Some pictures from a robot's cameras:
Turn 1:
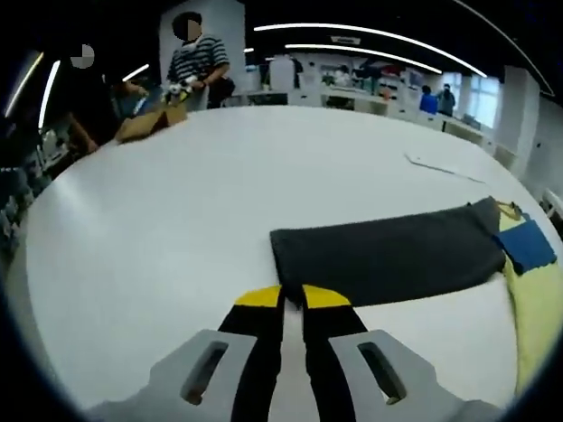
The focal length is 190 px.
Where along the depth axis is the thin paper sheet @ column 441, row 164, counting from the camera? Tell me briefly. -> Maybe 352 mm.
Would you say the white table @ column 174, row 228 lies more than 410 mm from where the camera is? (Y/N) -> N
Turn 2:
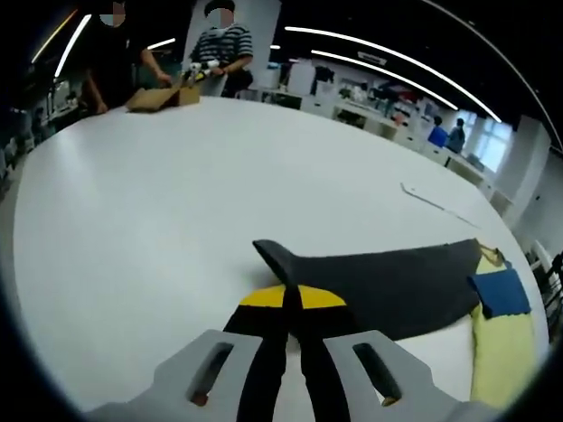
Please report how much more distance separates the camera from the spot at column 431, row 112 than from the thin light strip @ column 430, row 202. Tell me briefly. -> 3243 mm farther.
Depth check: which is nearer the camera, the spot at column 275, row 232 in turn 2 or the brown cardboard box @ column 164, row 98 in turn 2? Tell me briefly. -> The spot at column 275, row 232 in turn 2, it seems.
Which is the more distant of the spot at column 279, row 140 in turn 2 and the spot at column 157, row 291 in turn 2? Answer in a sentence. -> The spot at column 279, row 140 in turn 2 is farther.
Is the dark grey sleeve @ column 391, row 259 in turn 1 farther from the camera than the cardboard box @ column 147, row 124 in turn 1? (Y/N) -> N
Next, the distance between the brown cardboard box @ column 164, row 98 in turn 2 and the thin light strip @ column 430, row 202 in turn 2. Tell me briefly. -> Roughly 1056 mm in a straight line.
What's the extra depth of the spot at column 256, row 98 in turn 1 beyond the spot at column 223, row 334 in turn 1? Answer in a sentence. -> The spot at column 256, row 98 in turn 1 sits 2002 mm further back.
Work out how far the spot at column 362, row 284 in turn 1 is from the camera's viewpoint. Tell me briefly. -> Depth: 147 mm.
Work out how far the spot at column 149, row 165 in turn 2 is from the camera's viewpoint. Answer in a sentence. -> The spot at column 149, row 165 in turn 2 sits about 302 mm away.
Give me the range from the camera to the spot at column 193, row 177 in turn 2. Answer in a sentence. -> It's roughly 292 mm from the lens.
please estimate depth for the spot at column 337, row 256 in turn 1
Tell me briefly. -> Somewhere near 173 mm.
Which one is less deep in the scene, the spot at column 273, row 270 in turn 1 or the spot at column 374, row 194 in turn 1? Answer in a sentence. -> The spot at column 273, row 270 in turn 1 sits closer.
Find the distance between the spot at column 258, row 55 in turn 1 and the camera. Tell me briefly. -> Estimated at 3633 mm.
